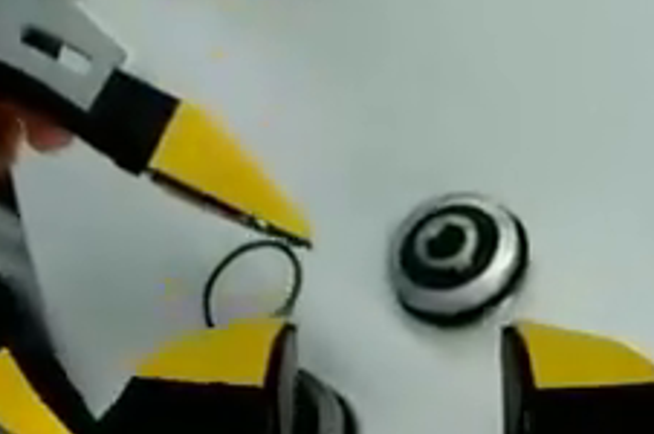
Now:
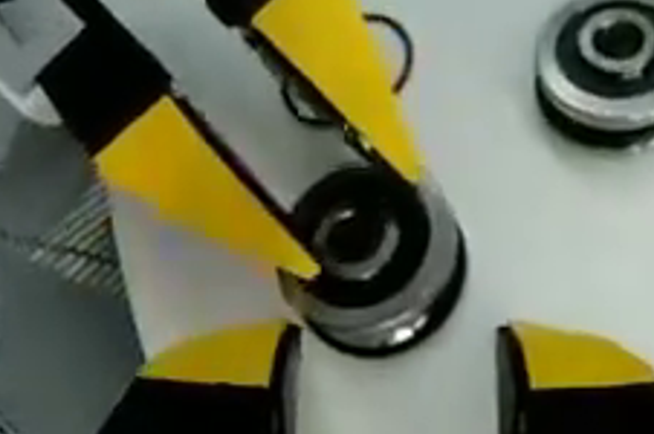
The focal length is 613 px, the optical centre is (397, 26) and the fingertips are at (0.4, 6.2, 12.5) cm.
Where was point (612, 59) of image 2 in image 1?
[445, 258]
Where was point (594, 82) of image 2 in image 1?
[435, 278]
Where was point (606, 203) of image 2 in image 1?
[463, 371]
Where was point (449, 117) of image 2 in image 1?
[331, 318]
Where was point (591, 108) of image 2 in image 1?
[437, 297]
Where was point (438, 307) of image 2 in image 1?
out of view
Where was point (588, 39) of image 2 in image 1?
[423, 245]
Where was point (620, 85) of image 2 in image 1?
[457, 276]
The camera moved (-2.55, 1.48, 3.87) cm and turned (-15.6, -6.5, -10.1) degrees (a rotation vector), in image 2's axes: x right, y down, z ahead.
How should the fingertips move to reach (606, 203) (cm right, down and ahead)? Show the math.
Same point in image 1: (463, 371)
Lens distortion: too large to triangulate
Depth ≈ 13.4 cm
Right of the camera ≈ 4.9 cm
Down from the camera ≈ 4.2 cm
From the fingertips = (right, down, depth) − fingertips = (4.9, 4.2, 13.4) − (0.4, 6.2, 12.5) = (4.5, -2.0, 0.9) cm
Between the fingers? no
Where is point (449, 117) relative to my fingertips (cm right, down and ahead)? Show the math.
Same point in image 1: (331, 318)
Lens distortion: too large to triangulate
Depth ≈ 16.5 cm
Right of the camera = (x − centre x) × depth ÷ focal length = (449 − 397) × 16.5 ÷ 613 = 1.4 cm
Down from the camera = (y − centre y) × depth ÷ focal length = (117 − 26) × 16.5 ÷ 613 = 2.4 cm
From the fingertips = (right, down, depth) − fingertips = (1.4, 2.4, 16.5) − (0.4, 6.2, 12.5) = (1.0, -3.8, 4.0) cm
Between the fingers? no
